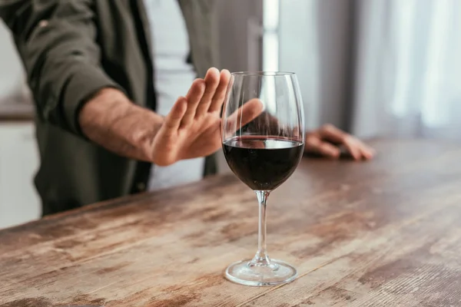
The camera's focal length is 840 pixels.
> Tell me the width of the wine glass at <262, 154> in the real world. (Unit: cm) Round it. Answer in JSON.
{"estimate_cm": 8}
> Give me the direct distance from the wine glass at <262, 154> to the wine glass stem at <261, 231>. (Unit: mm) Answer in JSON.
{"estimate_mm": 90}
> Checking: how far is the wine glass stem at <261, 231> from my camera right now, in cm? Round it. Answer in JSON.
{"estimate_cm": 87}
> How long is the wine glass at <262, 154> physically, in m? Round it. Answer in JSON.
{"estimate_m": 0.21}
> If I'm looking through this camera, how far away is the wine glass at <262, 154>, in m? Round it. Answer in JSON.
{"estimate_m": 0.82}
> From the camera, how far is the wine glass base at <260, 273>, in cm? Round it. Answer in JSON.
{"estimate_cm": 85}
